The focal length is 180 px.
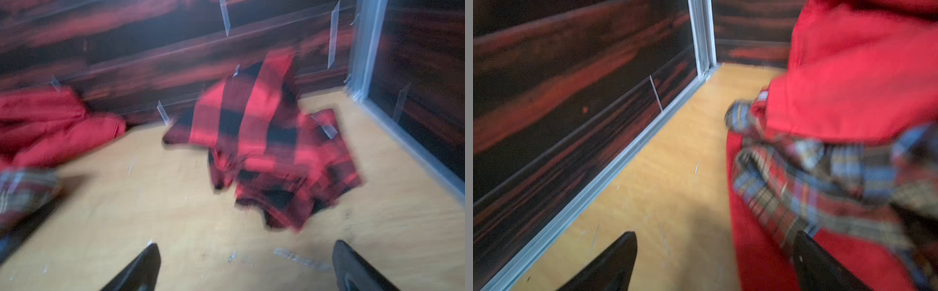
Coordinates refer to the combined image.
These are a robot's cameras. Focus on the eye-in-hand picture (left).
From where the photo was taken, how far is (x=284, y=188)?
0.186 meters

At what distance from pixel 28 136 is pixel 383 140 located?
64.3 centimetres

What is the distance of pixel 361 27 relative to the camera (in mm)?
353

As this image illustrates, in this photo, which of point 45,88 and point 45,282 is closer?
point 45,282

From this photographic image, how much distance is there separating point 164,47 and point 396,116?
0.490m

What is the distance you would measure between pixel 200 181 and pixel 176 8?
1.053 feet

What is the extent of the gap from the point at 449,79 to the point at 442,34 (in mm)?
56

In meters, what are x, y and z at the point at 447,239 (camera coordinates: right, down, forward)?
(0.193, 0.079, 0.154)

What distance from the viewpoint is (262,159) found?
8.27 inches

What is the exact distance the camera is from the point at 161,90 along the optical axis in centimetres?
46.7

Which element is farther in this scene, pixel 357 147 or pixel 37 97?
pixel 37 97

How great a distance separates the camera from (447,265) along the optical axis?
0.141 m

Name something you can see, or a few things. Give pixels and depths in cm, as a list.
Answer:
- cloth (266, 143): 21.4 cm

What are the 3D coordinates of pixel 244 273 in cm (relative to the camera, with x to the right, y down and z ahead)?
(1.2, 11.3, 17.2)

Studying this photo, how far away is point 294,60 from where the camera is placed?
40.6 centimetres

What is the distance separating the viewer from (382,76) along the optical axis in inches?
13.72

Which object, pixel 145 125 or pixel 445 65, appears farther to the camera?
pixel 145 125

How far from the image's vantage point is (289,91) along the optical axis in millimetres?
253
